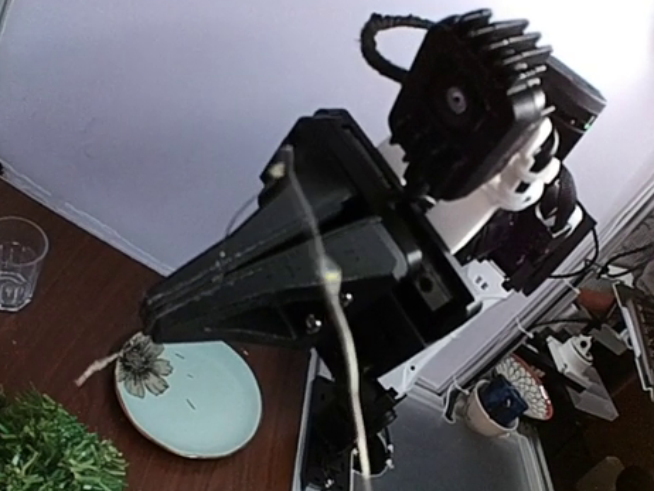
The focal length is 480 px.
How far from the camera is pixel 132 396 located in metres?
0.510

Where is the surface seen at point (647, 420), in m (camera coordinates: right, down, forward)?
(1.734, 0.941, 2.055)

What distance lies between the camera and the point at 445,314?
6.65 inches

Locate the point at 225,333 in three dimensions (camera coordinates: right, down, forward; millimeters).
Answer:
(-34, 29, 156)

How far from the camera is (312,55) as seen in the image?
60.7cm

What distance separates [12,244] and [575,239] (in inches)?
26.00

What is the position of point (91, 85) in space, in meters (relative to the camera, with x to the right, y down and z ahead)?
(-0.358, -0.243, 0.638)

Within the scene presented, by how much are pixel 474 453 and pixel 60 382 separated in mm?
693

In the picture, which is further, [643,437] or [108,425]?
[643,437]

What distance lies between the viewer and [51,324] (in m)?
0.528

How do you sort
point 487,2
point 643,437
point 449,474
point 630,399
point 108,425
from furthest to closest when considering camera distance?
point 630,399 → point 643,437 → point 449,474 → point 487,2 → point 108,425

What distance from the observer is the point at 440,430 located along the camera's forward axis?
0.787 meters

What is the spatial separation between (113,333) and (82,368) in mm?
77

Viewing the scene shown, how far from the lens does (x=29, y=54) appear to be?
2.015 ft

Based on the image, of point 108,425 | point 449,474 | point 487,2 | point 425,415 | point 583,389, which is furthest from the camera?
point 583,389

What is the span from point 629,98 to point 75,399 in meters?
0.840

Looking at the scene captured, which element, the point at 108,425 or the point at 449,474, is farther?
the point at 449,474

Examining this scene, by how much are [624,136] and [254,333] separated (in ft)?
2.240

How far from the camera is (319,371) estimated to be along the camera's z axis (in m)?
0.743

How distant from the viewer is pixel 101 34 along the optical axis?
60.1cm

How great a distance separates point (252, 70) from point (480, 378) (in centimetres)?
65.7

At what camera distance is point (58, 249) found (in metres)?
0.626

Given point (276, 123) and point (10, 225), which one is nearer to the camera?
point (10, 225)
